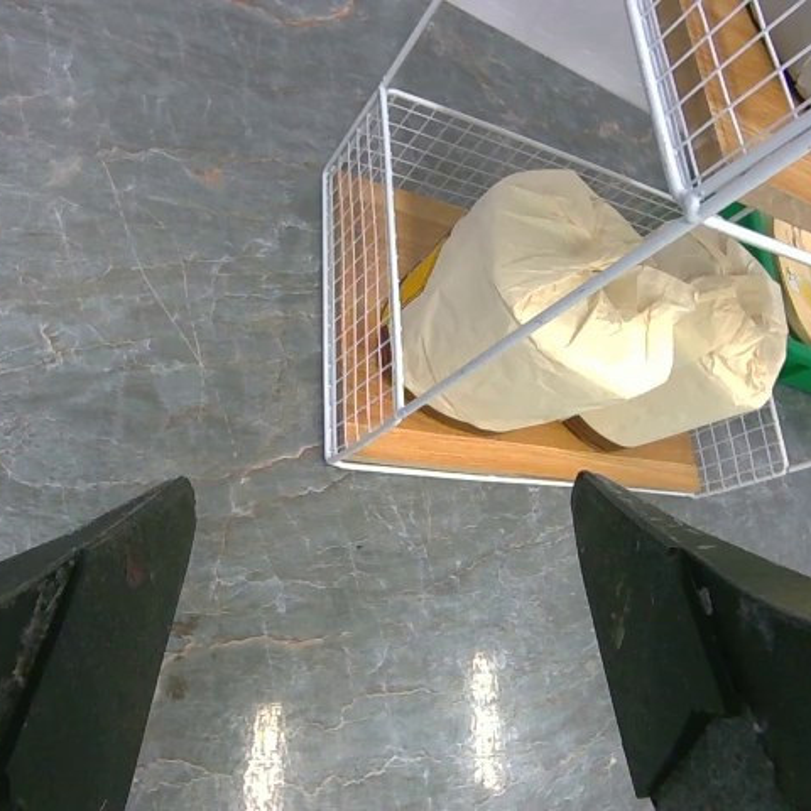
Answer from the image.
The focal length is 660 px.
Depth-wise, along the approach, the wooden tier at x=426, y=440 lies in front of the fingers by six inches.
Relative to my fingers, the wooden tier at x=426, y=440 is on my right.
